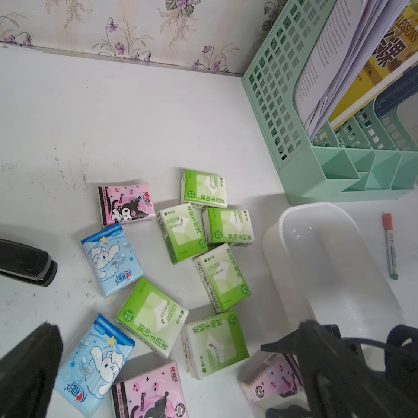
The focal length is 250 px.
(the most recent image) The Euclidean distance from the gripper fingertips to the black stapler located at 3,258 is 25.6 cm.
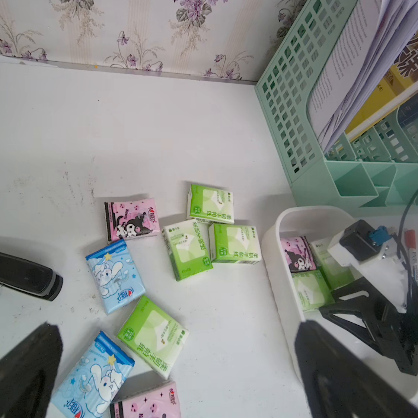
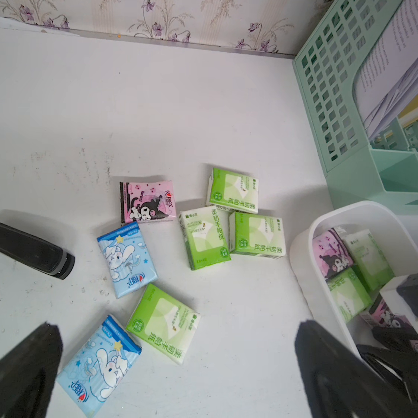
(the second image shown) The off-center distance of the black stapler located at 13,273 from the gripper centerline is 18.6 cm left.
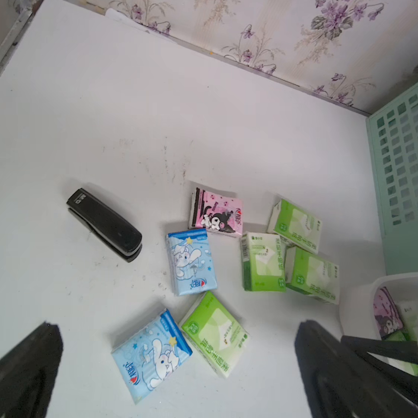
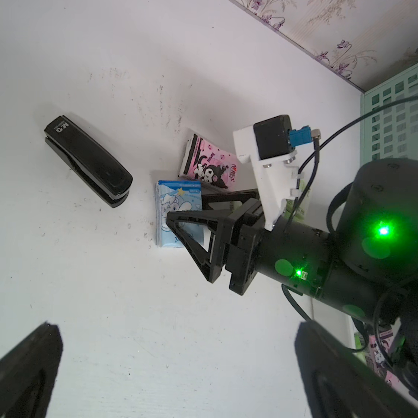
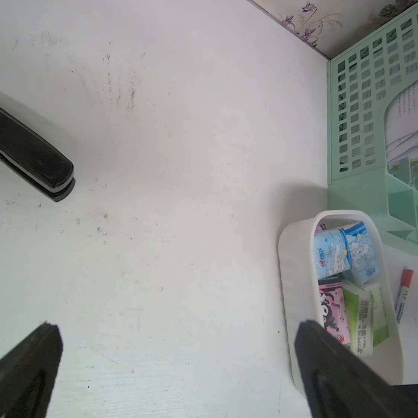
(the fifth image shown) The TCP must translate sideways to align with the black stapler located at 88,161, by 9.3 cm left.
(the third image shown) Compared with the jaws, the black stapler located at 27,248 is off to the left.
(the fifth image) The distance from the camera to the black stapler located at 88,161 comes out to 25.5 cm.
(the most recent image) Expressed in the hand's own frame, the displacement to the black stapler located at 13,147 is 13.7 cm left, 2.5 cm up and 13.7 cm forward.
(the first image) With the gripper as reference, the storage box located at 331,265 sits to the right.
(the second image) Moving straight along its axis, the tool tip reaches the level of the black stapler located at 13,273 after 14.9 cm.
